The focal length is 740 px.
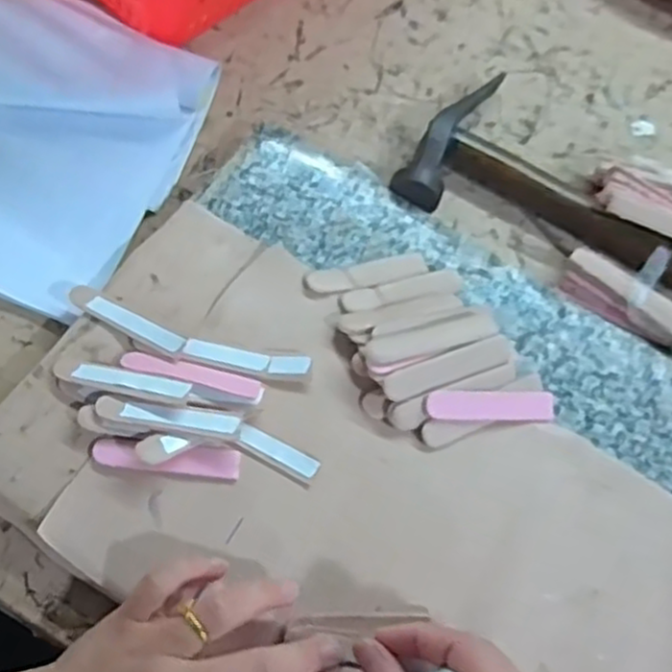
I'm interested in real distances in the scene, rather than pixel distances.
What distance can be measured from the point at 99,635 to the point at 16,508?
77 mm

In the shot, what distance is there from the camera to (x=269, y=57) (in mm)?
555

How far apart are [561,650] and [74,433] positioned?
0.877 feet

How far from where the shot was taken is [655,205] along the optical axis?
52.7cm

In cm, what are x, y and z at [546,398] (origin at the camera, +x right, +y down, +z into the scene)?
(10.9, 3.7, 45.8)

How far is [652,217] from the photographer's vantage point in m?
0.525

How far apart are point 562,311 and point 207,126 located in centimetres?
25.5

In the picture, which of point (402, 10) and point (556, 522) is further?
point (402, 10)

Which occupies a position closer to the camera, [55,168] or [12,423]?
[12,423]

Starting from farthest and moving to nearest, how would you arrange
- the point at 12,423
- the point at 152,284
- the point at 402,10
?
the point at 402,10
the point at 152,284
the point at 12,423

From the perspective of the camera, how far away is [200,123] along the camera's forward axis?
19.96 inches

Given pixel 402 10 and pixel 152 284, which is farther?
pixel 402 10

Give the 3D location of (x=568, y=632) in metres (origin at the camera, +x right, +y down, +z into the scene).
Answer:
(0.108, 0.149, 0.404)

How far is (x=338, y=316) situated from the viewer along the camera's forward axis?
44.7cm

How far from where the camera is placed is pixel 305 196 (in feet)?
1.591

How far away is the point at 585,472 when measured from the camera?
44.8cm

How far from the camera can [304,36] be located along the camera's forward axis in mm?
572

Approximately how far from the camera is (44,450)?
36.6 cm

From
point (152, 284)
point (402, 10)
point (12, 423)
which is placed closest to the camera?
point (12, 423)

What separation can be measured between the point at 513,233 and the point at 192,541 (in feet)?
0.983

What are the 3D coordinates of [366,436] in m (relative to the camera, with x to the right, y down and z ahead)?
(0.011, 0.056, 0.422)

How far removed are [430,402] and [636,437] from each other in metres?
0.122

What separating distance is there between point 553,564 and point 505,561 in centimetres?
2.5
